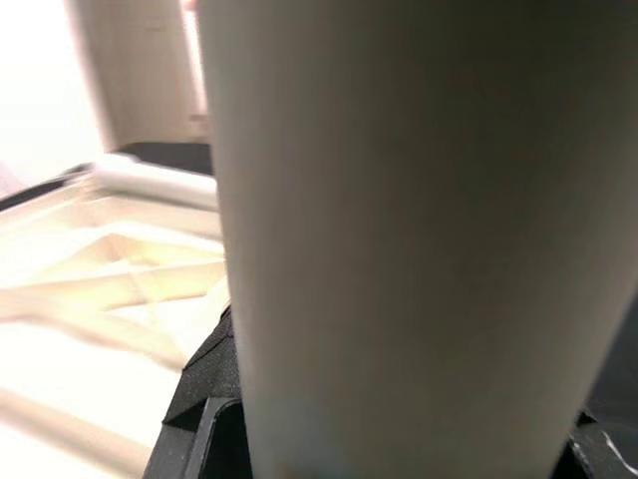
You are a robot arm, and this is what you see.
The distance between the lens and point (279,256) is 49 mm.
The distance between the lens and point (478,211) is 40 mm.
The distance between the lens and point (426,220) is 41 mm.
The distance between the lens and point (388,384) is 51 mm.
